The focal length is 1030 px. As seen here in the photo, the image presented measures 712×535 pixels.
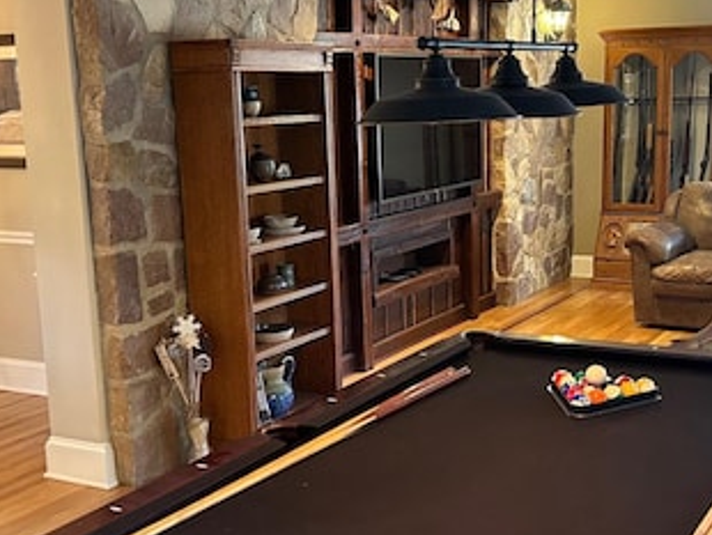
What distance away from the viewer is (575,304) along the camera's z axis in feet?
24.7

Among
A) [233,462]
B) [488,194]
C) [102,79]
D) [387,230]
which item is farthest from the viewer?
[488,194]

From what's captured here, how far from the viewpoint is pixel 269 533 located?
2010 mm

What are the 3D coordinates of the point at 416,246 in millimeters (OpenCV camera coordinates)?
(389, -129, 6501)

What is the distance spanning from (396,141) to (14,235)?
2.20m

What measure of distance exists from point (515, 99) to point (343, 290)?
3.48m

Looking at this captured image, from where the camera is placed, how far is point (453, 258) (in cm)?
701

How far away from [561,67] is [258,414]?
219 centimetres

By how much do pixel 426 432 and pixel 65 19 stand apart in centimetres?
237

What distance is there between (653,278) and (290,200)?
2.74 m

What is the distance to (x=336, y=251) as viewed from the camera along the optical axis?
16.7ft

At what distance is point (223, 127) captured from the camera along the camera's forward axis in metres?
4.19

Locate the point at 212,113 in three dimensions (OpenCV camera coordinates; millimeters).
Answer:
(-574, -619, 4213)

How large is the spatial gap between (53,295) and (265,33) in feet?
5.09

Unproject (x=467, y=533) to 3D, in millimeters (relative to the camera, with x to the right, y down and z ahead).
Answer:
(215, 514, 1964)

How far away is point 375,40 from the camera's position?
581cm

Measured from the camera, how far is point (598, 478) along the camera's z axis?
2.24m

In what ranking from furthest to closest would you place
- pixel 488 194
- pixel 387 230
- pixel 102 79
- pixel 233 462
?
1. pixel 488 194
2. pixel 387 230
3. pixel 102 79
4. pixel 233 462

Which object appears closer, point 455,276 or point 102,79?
point 102,79

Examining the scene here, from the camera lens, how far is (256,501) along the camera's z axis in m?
2.17

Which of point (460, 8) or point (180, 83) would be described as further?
point (460, 8)

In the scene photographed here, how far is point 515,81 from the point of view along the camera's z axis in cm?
261

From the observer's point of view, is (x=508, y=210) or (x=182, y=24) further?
(x=508, y=210)
